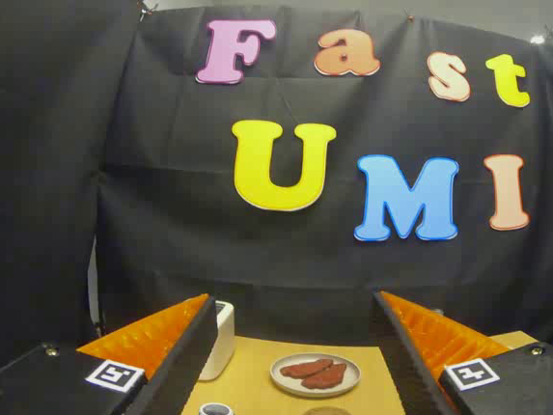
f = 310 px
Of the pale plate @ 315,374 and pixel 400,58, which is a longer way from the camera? pixel 400,58
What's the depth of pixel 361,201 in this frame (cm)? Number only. 87.9
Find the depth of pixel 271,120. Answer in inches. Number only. 36.6
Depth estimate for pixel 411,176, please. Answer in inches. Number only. 34.3
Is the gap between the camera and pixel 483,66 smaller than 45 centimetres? nope
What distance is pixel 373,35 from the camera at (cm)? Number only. 93.1
